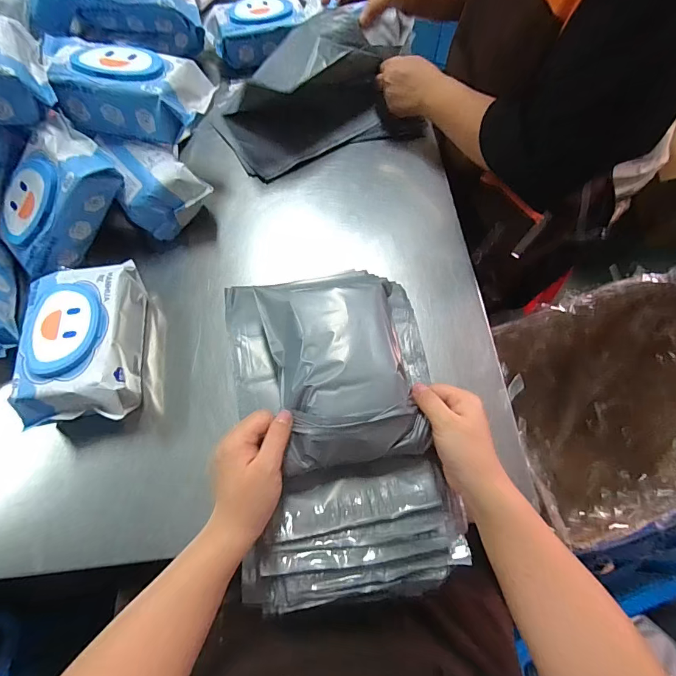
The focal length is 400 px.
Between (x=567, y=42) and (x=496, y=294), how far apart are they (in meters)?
0.383

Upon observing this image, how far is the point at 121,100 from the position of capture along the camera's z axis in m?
0.490

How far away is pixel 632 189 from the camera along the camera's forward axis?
1105 millimetres

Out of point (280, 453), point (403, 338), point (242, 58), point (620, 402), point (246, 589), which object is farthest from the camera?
point (620, 402)

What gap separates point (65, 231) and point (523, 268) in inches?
27.61

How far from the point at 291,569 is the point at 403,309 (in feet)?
0.992

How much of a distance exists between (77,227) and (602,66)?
2.123ft

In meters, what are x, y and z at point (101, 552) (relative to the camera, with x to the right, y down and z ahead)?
(-0.240, 0.219, 0.413)

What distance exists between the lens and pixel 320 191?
2.022 ft

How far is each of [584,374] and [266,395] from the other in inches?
35.04

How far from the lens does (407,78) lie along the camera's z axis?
0.583 metres

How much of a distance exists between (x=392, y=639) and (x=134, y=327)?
453mm

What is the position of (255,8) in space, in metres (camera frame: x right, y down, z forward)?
(-0.141, -0.571, 0.692)

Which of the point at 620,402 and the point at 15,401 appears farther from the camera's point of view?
the point at 620,402

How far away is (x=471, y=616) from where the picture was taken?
0.492 metres

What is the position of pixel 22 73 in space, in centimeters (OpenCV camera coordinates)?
(-34.0, -28.7, 44.3)

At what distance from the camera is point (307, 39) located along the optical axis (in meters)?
0.598

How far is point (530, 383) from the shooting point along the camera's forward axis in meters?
1.068

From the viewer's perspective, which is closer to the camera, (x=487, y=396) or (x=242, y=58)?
(x=487, y=396)

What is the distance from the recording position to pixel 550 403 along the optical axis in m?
1.069

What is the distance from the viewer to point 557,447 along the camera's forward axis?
1081 millimetres

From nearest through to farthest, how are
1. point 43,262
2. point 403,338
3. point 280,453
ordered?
point 280,453
point 403,338
point 43,262

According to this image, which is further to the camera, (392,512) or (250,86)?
(250,86)
